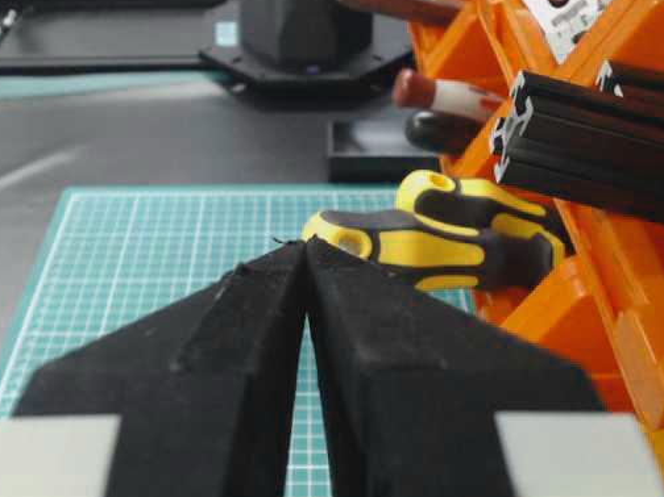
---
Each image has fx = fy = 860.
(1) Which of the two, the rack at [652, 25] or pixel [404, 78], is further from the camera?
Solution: Pixel [404, 78]
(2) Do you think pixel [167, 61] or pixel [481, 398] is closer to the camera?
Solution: Pixel [481, 398]
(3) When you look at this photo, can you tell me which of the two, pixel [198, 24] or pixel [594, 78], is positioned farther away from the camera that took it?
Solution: Pixel [198, 24]
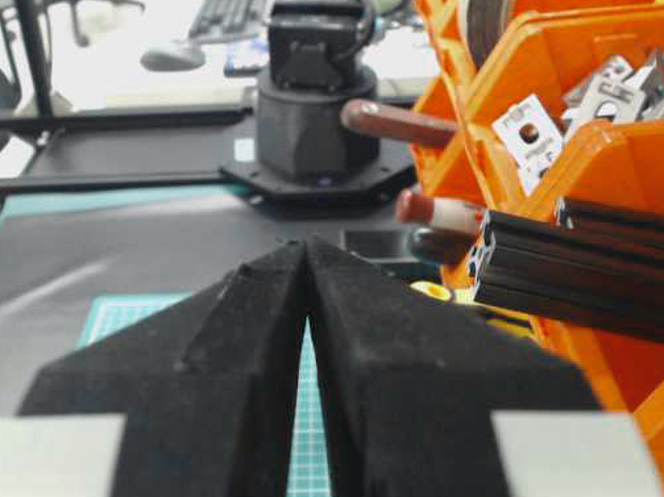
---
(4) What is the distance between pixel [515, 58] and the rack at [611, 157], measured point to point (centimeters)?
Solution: 10.2cm
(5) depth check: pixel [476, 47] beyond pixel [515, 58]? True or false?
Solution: True
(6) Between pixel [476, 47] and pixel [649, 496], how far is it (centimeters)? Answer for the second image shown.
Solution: 35.3cm
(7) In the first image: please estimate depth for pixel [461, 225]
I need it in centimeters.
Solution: 32.2cm
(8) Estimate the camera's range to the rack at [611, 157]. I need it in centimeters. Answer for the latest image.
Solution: 25.4cm
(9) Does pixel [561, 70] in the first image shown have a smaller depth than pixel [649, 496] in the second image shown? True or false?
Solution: False
